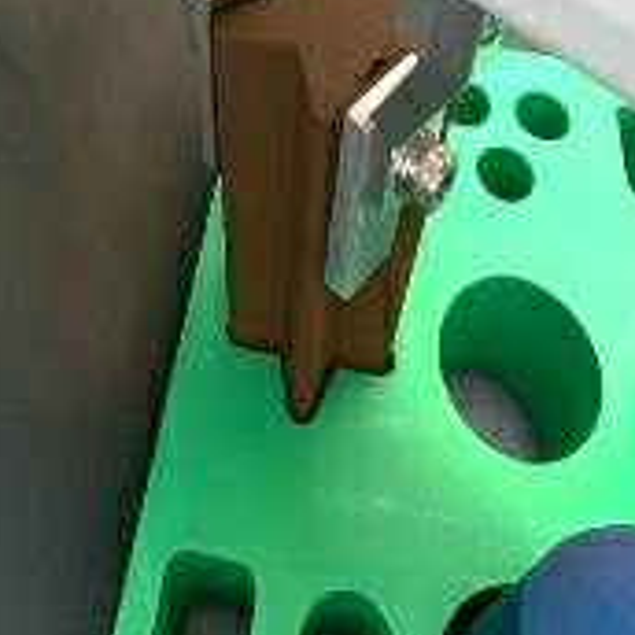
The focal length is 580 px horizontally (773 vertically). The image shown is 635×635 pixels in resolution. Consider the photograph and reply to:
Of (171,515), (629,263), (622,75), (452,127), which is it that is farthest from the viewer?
(452,127)

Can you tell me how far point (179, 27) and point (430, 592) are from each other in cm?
23.0

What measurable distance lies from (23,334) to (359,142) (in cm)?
14.2

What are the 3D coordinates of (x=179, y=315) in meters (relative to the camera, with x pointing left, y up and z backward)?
(0.062, 0.001, -0.255)

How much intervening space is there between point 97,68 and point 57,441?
0.12m

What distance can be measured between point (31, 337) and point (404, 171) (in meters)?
0.15

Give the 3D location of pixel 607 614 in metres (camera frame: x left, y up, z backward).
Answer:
(-0.056, -0.044, -0.119)

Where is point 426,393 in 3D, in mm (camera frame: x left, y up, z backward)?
(-35, -18, -193)

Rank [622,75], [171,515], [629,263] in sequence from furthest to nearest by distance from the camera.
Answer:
[629,263] > [171,515] > [622,75]

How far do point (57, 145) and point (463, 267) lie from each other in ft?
0.52

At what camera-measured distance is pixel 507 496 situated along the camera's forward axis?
18.1 centimetres

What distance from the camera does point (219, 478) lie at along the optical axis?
17.6cm

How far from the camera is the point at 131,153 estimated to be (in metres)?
0.25

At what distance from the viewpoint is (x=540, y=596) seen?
0.12m

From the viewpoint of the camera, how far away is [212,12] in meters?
0.12

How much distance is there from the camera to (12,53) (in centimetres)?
20.8

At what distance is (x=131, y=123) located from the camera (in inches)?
9.83

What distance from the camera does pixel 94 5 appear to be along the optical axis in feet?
0.80

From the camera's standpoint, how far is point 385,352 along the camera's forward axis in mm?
185

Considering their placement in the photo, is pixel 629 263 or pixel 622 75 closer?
pixel 622 75

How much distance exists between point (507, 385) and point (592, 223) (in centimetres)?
5.7

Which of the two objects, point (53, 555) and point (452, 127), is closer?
point (53, 555)

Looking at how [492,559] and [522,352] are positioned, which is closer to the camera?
[492,559]
